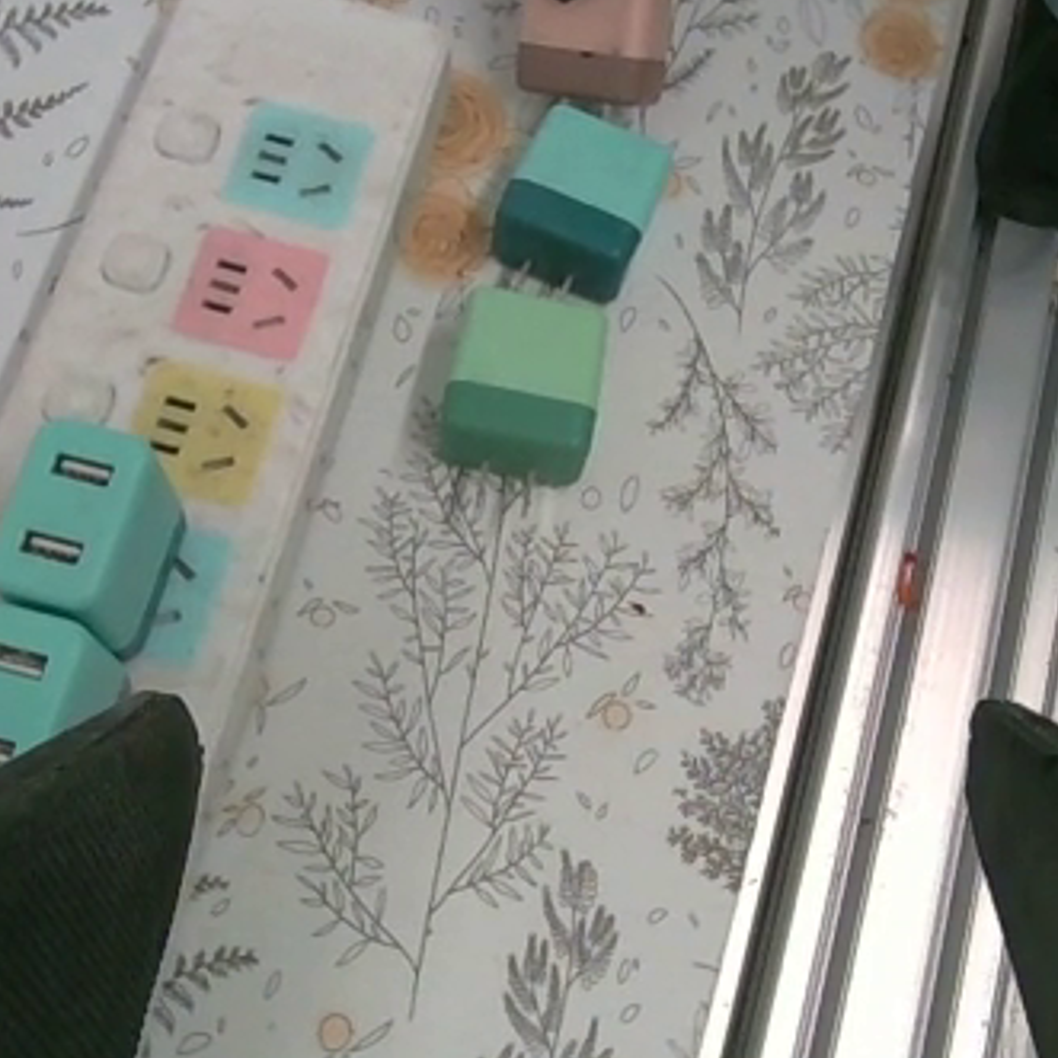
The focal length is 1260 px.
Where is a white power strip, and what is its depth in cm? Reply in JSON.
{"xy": [199, 330], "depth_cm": 32.5}
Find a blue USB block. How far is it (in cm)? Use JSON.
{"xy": [84, 544], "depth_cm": 25.7}
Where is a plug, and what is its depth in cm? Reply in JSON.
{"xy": [27, 676], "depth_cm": 24.9}
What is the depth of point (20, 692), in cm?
24.6
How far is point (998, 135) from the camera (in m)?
0.406
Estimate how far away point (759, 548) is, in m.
0.359
